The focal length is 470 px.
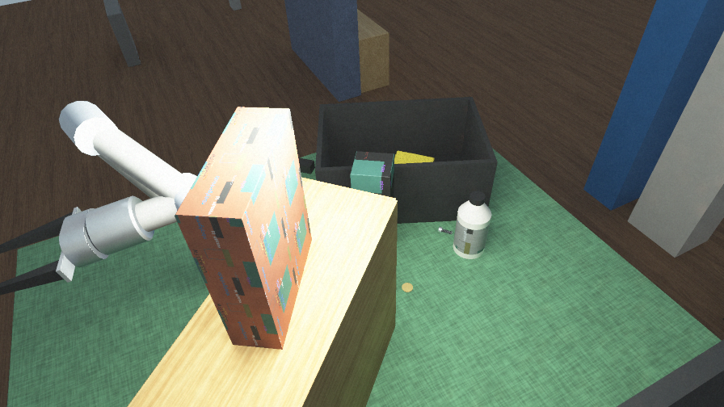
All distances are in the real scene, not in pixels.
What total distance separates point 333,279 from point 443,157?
765mm

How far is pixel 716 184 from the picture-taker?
159.4 centimetres

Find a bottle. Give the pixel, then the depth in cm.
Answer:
(472, 227), 93.6 cm

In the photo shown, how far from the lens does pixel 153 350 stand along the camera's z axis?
875 millimetres

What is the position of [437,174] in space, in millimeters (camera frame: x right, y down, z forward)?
(160, -62, 986)

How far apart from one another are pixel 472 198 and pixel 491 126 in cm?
174.5

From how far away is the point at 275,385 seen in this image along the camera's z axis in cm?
47.4

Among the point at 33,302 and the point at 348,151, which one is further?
the point at 348,151

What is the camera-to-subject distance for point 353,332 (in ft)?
1.93

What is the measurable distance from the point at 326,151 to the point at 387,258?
1.707ft

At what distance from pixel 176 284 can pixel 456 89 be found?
7.414 feet

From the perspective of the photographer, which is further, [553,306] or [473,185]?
[473,185]

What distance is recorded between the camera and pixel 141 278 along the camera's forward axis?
1.00 m

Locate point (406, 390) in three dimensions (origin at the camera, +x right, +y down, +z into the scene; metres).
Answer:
(0.077, 0.321, 0.801)

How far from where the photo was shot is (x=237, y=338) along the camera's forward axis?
49.8cm

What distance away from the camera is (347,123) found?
1.19 m

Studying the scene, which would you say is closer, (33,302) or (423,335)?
(423,335)

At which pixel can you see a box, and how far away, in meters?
(250, 226), 0.384 meters

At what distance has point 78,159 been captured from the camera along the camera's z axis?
8.118 feet
